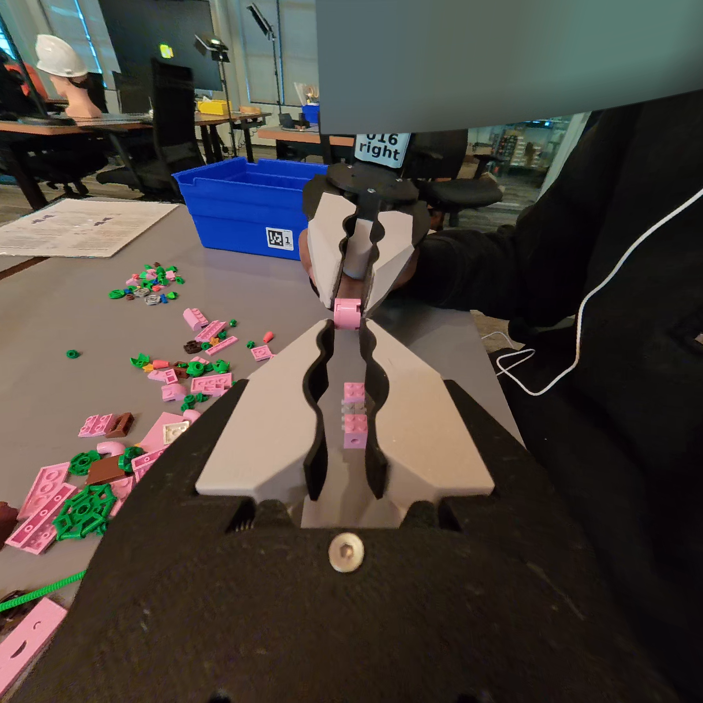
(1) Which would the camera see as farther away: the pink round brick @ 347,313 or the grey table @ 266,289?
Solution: the grey table
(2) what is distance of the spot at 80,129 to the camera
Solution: 164.5 cm
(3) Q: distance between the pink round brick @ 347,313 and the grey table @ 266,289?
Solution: 27.1 cm
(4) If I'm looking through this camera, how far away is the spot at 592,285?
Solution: 22.3 cm
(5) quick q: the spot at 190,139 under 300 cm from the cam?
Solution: yes
